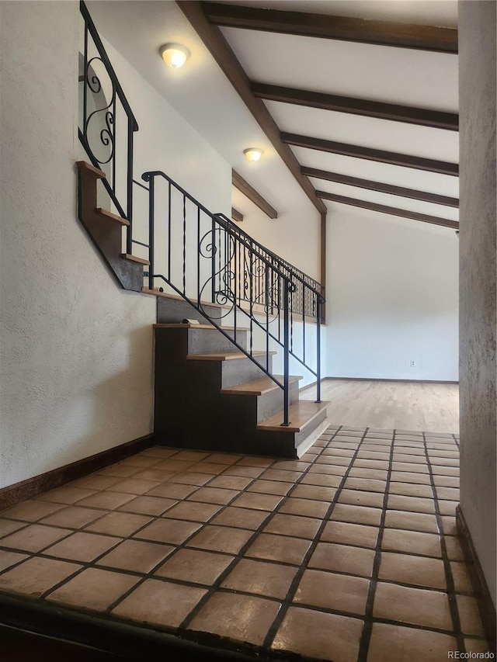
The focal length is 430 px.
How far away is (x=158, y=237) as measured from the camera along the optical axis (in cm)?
386

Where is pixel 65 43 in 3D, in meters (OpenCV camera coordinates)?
(-0.91, -1.43, 2.12)

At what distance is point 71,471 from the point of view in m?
2.11

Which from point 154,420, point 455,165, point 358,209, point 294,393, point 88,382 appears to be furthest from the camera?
point 358,209

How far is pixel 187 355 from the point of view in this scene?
108 inches

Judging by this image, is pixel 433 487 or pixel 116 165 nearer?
pixel 433 487

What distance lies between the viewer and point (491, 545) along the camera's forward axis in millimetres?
1075

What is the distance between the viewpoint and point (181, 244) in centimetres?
428

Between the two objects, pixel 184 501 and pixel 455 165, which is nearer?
pixel 184 501

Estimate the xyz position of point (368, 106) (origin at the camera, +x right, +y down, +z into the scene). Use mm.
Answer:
(1078, -2016, 3834)

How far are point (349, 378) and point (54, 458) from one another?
6.87m

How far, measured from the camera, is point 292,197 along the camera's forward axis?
7.56 metres

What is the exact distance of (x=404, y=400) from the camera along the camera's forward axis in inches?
214

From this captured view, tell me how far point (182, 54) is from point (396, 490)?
3.28 m

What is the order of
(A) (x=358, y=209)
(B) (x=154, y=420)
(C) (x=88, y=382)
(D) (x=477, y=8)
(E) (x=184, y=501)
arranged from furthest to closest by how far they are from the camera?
(A) (x=358, y=209)
(B) (x=154, y=420)
(C) (x=88, y=382)
(E) (x=184, y=501)
(D) (x=477, y=8)

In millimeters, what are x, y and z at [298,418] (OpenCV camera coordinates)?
(331, 579, 2816)

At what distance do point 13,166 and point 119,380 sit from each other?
1224 mm

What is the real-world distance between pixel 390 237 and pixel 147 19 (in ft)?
20.2

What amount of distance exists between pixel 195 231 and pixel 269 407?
7.80ft

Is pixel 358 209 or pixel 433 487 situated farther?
pixel 358 209

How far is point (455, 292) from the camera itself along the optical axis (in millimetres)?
7602

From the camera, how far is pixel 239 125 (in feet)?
14.6

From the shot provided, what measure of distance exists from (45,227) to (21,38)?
80 cm
